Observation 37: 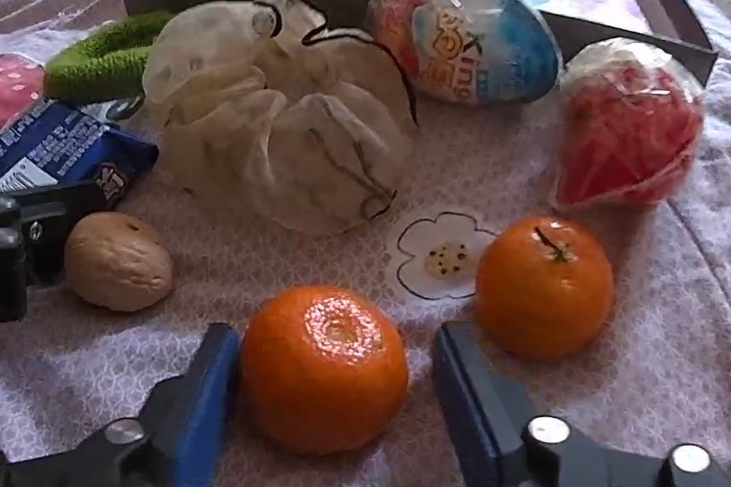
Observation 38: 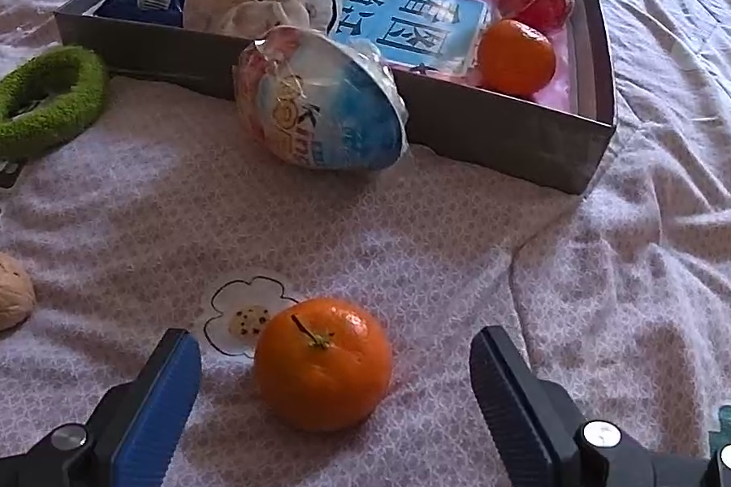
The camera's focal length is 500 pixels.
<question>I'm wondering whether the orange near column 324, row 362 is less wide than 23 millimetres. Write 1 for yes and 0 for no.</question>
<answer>0</answer>
